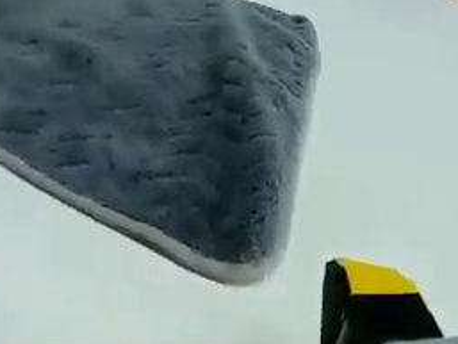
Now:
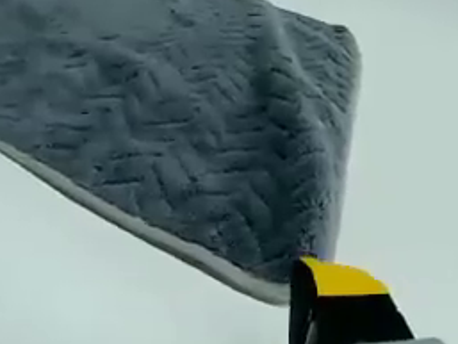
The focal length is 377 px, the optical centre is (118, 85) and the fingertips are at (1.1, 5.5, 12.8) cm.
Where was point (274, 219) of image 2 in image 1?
[223, 199]
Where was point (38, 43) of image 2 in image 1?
out of view
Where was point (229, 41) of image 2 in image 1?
[185, 30]
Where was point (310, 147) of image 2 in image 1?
[260, 130]
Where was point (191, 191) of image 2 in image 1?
[141, 173]
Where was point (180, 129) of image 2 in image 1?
[133, 113]
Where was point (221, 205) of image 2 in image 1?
[171, 186]
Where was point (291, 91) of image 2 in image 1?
[244, 77]
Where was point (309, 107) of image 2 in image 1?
[262, 93]
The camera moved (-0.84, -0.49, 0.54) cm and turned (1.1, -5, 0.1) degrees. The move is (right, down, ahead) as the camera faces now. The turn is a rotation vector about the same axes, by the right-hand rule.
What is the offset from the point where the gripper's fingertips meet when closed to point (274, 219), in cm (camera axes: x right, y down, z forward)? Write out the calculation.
Same point in image 1: (223, 199)
Lens distortion: too large to triangulate
Depth by eye ≈ 16.7 cm
Right of the camera ≈ 7.7 cm
Down from the camera ≈ 6.6 cm
From the fingertips = (right, down, depth) - fingertips = (7.7, 6.6, 16.7) - (1.1, 5.5, 12.8) = (6.6, 1.1, 3.9) cm
Would closing now pinch that exact spot? no
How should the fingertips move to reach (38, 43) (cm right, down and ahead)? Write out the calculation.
Same point in image 1: out of view, so can't triangulate
Depth by eye ≈ 32.3 cm
Right of the camera = (x - centre x) * depth / focal length = (38 - 118) * 32.3 / 377 = -6.9 cm
Down from the camera = (y - centre y) * depth / focal length = (43 - 85) * 32.3 / 377 = -3.6 cm
From the fingertips = (right, down, depth) - fingertips = (-6.9, -3.6, 32.3) - (1.1, 5.5, 12.8) = (-8.0, -9.1, 19.5) cm
Would closing now pinch that exact spot? no
